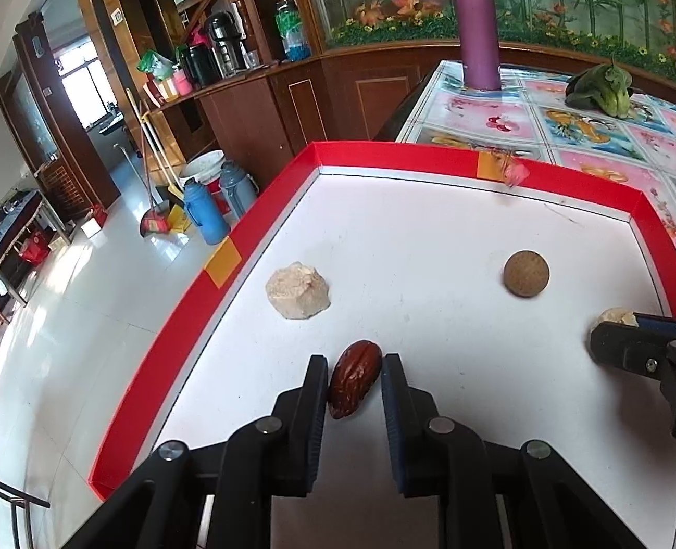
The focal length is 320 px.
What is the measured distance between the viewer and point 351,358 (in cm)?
11.8

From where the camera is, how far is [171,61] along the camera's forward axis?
4.425ft

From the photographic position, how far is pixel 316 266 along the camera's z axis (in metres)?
0.180

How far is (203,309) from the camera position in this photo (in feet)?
0.507

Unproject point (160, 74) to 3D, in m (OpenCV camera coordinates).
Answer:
(-0.945, -1.058, 1.255)

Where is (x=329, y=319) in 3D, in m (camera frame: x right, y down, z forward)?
(-0.004, 0.022, 0.153)

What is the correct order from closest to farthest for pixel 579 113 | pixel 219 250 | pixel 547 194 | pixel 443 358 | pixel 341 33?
pixel 443 358 → pixel 219 250 → pixel 547 194 → pixel 579 113 → pixel 341 33

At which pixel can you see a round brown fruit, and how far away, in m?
(526,275), 0.130 m

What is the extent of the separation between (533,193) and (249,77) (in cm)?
136.0

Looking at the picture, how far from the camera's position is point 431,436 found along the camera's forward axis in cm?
7.1

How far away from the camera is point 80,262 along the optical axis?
6.664ft

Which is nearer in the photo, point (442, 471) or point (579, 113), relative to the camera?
point (442, 471)

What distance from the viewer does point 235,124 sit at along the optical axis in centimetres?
137.0

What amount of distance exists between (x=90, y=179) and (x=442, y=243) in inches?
141.47

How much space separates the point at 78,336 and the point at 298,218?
195.4cm

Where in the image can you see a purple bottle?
(478,25)

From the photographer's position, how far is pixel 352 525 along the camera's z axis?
0.292 ft

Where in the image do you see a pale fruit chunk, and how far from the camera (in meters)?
[616,317], 0.103 meters

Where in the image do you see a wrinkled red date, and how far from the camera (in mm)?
(355, 384), 113 mm

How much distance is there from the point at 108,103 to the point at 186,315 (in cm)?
562.7

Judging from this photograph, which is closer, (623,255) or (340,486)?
(340,486)
